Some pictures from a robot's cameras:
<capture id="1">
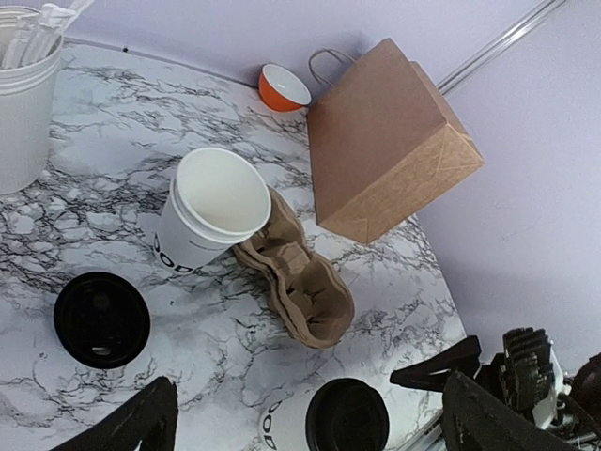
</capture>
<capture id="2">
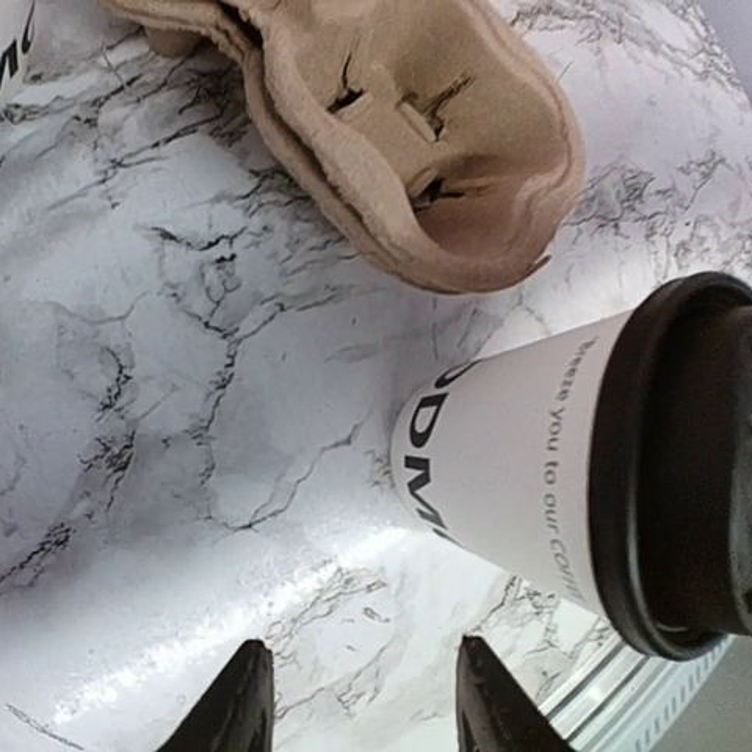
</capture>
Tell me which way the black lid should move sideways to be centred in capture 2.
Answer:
left
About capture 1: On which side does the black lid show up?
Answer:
left
